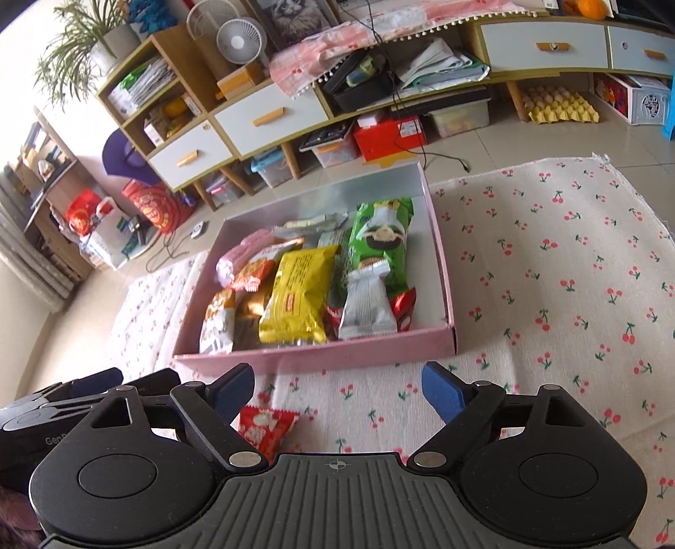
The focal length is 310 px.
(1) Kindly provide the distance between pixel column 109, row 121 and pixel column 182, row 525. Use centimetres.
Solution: 179.8 centimetres
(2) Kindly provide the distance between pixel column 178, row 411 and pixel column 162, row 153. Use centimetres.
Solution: 129.6 centimetres
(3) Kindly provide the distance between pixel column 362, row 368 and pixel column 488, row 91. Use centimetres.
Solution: 97.6 centimetres
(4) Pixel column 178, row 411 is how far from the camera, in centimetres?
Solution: 7.5 centimetres
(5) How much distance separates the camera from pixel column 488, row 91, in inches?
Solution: 30.0 inches
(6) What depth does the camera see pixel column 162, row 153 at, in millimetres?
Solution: 1028 millimetres
